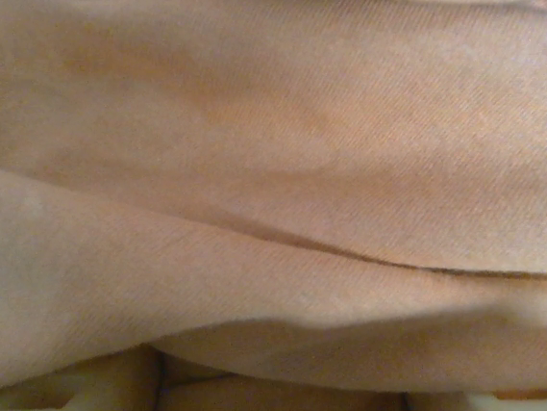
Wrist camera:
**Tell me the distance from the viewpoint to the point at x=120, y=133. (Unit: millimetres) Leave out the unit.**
80

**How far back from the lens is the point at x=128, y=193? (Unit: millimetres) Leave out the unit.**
75

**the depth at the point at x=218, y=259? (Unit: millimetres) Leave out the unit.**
67

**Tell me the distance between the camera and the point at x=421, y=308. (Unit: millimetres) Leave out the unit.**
66

